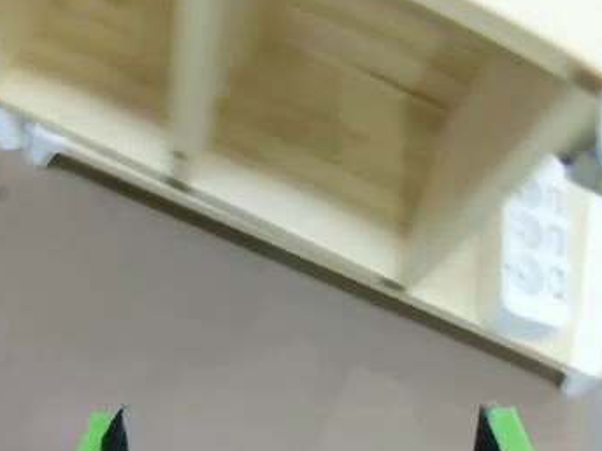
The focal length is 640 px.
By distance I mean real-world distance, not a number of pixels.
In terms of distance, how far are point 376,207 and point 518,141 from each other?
19.9 cm

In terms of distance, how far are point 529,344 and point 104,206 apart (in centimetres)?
39.2

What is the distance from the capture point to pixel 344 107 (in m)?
0.562

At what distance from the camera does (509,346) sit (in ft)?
1.746

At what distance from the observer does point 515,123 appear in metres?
0.354

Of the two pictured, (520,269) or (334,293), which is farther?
(334,293)

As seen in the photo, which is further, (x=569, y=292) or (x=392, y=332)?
(x=392, y=332)

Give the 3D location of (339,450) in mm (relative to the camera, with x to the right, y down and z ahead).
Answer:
(32, 184, 500)

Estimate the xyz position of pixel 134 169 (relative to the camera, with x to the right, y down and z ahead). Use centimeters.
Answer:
(-13.4, -4.6, 50.1)

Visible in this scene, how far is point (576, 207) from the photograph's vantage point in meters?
0.613

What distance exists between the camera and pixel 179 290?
1.726 feet

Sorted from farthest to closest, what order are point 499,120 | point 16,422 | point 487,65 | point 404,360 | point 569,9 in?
1. point 404,360
2. point 487,65
3. point 16,422
4. point 499,120
5. point 569,9

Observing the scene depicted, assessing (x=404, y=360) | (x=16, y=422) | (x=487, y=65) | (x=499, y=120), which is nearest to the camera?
(x=499, y=120)

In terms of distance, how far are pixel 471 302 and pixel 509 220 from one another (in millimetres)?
79

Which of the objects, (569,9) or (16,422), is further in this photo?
(16,422)

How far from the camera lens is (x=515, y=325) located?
1.659 feet

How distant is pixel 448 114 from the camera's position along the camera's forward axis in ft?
1.899

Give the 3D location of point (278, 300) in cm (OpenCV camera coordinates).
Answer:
(-1.9, 6.5, 54.2)

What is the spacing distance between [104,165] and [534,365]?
434mm

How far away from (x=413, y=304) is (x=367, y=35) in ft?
0.766

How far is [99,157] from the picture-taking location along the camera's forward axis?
502 mm

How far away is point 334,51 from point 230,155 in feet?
0.471

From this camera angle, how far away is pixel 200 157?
1.554 ft
